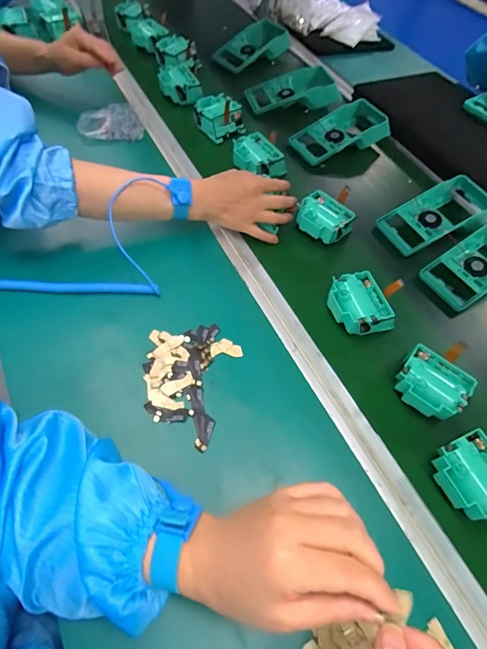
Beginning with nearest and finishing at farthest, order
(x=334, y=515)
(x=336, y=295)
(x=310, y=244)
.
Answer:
(x=334, y=515)
(x=336, y=295)
(x=310, y=244)

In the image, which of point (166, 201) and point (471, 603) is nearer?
point (471, 603)

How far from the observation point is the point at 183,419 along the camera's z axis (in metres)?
0.41

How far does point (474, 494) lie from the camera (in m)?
0.36

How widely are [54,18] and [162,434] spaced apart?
0.95 metres

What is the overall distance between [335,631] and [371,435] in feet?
0.59

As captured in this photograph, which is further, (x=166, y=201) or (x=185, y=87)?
(x=185, y=87)

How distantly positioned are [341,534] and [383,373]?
0.839 ft

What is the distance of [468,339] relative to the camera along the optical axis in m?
0.51

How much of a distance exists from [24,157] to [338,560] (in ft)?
1.56

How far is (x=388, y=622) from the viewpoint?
244 millimetres

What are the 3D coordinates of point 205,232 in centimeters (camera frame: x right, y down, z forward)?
(-5.7, -13.6, 56.3)

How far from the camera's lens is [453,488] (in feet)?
1.21

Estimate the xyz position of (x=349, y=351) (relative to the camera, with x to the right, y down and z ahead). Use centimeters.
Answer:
(13.2, 3.4, 47.8)

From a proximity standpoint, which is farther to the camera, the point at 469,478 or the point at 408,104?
the point at 408,104

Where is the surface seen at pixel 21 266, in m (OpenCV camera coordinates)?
(-0.303, -0.078, 0.520)

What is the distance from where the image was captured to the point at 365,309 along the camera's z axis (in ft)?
1.55

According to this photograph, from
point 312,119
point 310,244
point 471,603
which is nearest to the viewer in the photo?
point 471,603

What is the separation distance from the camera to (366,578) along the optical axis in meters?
0.24

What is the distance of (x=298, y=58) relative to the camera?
100.7 cm

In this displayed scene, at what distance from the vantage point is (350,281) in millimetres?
493

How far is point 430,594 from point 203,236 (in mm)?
488

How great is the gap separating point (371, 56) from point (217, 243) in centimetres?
86.8
